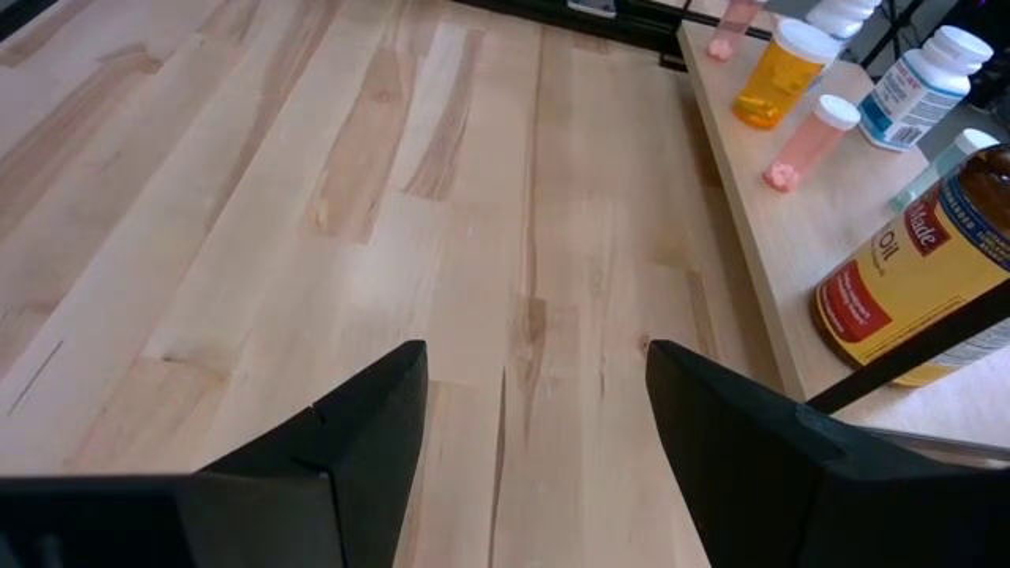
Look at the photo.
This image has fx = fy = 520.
To grasp the white bottle located at (923,85), what opening width is needed? Round it. Reply in plain English.

I'd estimate 5 cm.

